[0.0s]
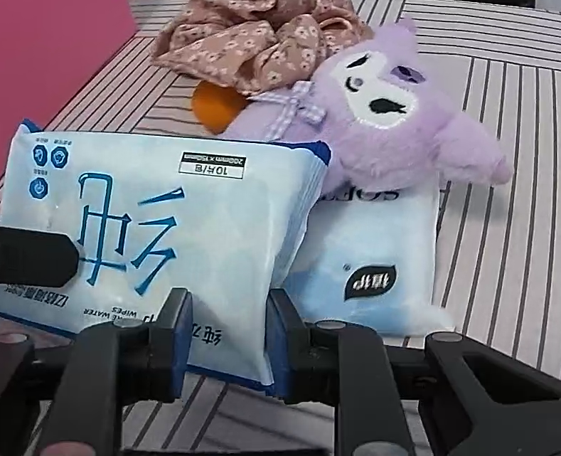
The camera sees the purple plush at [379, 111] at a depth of 7.4 inches.
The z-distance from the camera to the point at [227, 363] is 5.8 inches.
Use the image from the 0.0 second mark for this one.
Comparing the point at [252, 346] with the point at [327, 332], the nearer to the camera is the point at [327, 332].
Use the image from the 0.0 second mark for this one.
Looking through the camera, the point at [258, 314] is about 5.7 inches away.
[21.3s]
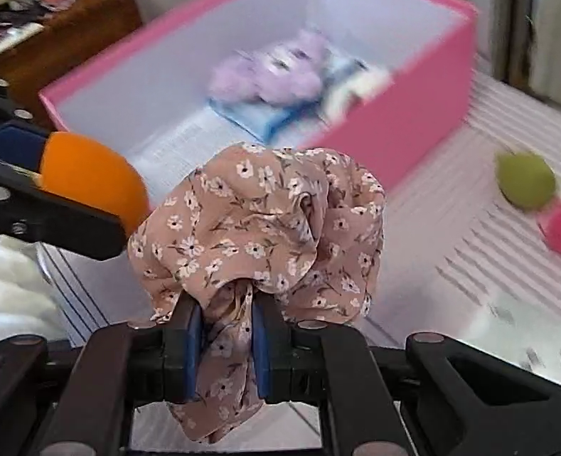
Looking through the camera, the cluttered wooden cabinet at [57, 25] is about 40.2 inches away.
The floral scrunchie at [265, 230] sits 5.6 inches from the camera.
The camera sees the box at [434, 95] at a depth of 14.7 inches.
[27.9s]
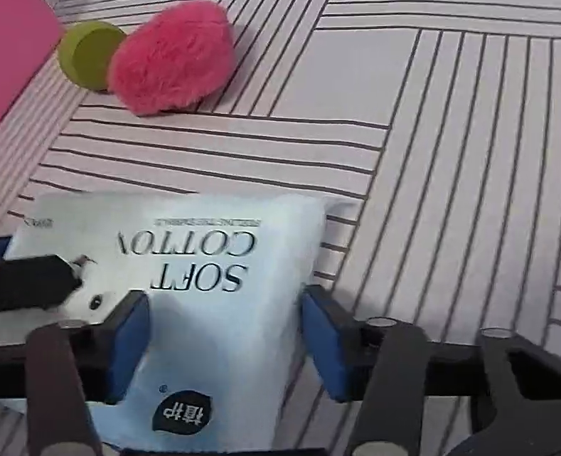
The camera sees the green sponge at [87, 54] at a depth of 10.0 inches.
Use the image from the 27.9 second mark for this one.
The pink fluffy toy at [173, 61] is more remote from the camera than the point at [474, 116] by 1.4 inches.
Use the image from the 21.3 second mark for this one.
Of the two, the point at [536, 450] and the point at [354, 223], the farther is the point at [354, 223].
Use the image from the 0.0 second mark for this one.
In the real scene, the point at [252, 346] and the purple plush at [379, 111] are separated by 3.8 inches, point to point.
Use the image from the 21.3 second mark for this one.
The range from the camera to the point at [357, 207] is 6.4 inches.
